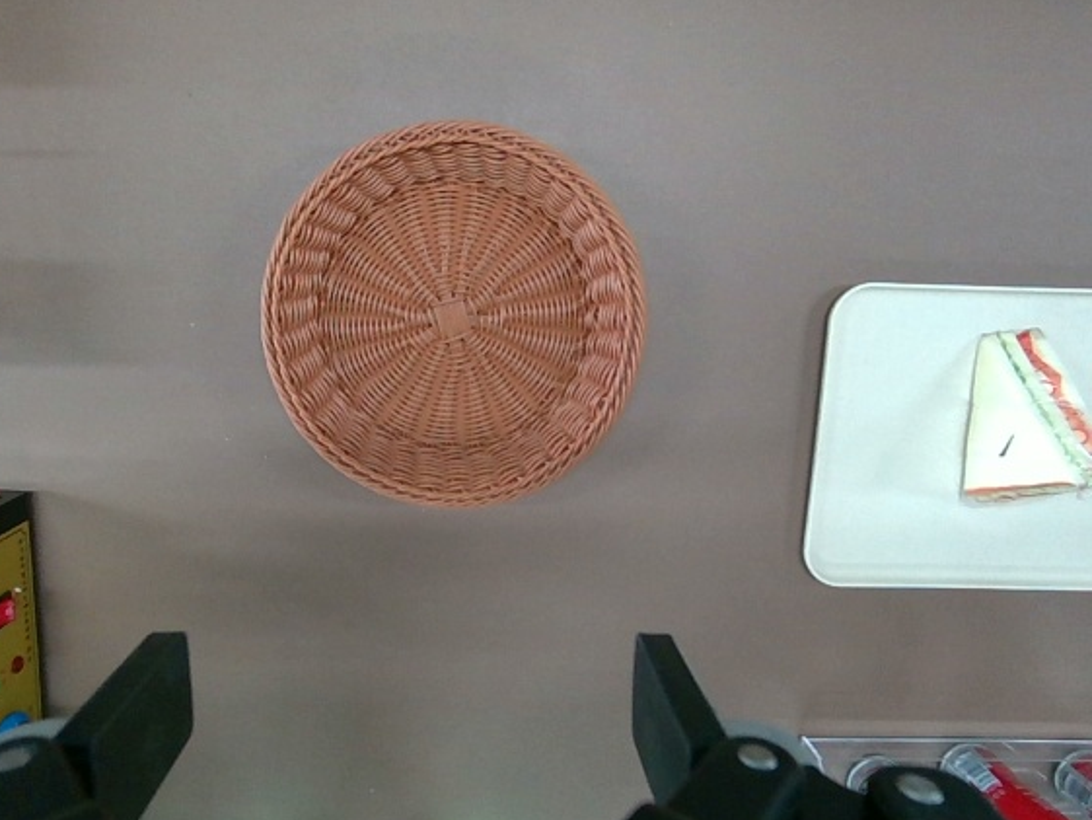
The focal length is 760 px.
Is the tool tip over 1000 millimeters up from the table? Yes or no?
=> No
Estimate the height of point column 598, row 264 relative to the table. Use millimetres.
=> 33
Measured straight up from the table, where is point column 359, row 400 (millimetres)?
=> 16
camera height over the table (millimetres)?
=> 636
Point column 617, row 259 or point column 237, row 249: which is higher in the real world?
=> point column 617, row 259
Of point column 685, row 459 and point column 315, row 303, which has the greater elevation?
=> point column 315, row 303
